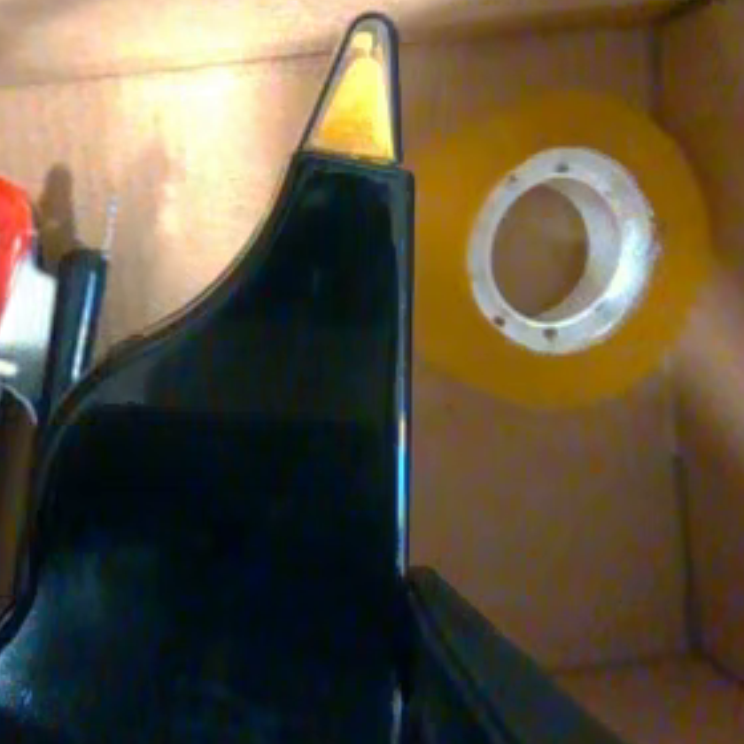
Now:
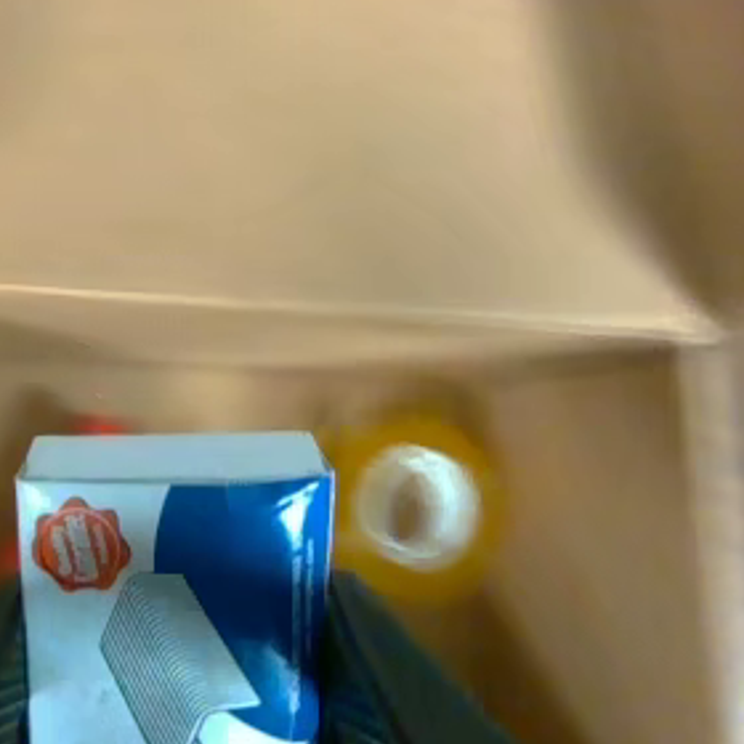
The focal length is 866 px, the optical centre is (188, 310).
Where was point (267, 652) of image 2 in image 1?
moved
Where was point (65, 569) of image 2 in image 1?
moved
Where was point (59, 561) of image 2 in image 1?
moved
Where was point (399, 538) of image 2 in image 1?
[530, 304]
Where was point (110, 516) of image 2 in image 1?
out of view
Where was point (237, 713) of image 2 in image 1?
out of view
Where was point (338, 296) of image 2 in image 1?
out of view
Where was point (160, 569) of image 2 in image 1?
moved
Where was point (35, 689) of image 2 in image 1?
moved
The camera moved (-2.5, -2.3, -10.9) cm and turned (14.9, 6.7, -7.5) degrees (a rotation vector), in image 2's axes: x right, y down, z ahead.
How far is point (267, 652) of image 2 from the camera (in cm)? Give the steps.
Same point in image 1: it moved, so can't triangulate
Depth by eye ≈ 8.3 cm
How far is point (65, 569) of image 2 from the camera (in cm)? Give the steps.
Same point in image 1: it moved, so can't triangulate
Depth by eye ≈ 8.3 cm
